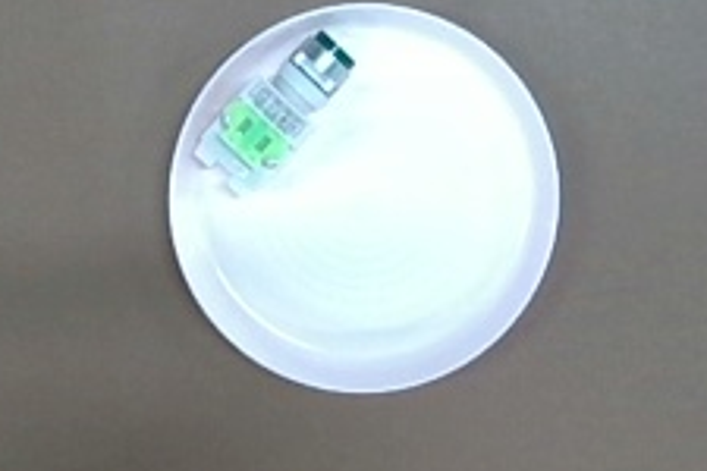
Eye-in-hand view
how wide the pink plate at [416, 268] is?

0.187 metres.

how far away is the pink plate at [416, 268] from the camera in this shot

0.595 metres.

